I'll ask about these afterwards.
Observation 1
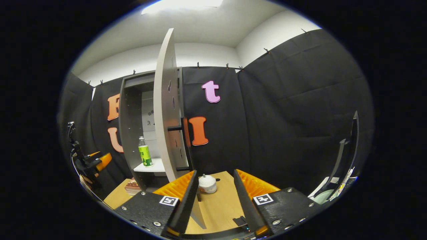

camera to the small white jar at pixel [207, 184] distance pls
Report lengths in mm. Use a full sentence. From where the picture was taken, the small white jar at pixel [207, 184] is about 639 millimetres away.
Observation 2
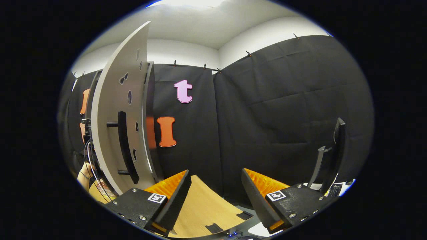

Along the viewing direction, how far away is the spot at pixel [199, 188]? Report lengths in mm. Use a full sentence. The range from the camera to the spot at pixel [199, 188] is 708 millimetres.
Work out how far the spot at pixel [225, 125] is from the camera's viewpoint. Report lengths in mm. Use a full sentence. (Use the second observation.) Looking through the camera, the spot at pixel [225, 125] is about 1182 millimetres away.
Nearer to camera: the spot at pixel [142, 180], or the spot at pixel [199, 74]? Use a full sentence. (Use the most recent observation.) In the comparison between the spot at pixel [142, 180] and the spot at pixel [199, 74], the closer to the camera is the spot at pixel [142, 180].
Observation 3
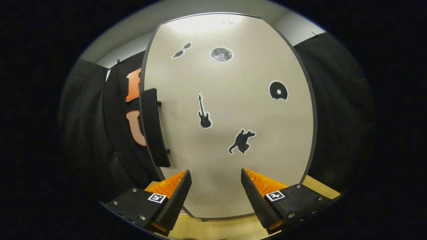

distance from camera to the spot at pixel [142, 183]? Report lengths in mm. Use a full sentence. The spot at pixel [142, 183] has a depth from the camera of 777 millimetres.
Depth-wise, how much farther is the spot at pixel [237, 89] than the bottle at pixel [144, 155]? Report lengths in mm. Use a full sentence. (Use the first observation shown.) Along the viewing axis, the spot at pixel [237, 89] lies beyond the bottle at pixel [144, 155] by 771 millimetres.
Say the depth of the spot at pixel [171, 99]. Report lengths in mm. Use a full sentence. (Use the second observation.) In camera coordinates, the spot at pixel [171, 99] has a depth of 1041 millimetres.
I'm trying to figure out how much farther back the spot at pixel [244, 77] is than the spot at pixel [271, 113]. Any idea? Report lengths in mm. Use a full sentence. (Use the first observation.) Compared with the spot at pixel [271, 113], the spot at pixel [244, 77] is farther from the lens by 344 millimetres.
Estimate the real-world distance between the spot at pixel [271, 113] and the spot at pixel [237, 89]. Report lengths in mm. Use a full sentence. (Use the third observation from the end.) The direct distance between the spot at pixel [271, 113] and the spot at pixel [237, 89] works out to 592 millimetres.
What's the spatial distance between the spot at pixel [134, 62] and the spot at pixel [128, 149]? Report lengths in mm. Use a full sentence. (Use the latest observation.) The distance of the spot at pixel [134, 62] from the spot at pixel [128, 149] is about 1021 millimetres.
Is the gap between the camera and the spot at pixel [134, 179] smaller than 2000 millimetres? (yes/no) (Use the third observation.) Yes
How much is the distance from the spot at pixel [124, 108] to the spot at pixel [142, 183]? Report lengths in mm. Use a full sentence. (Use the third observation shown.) Measured point to point, the spot at pixel [124, 108] and the spot at pixel [142, 183] are 918 millimetres apart.
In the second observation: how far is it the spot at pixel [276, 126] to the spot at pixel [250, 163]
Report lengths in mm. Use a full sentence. Measured point to point, the spot at pixel [276, 126] and the spot at pixel [250, 163] are 444 millimetres apart.
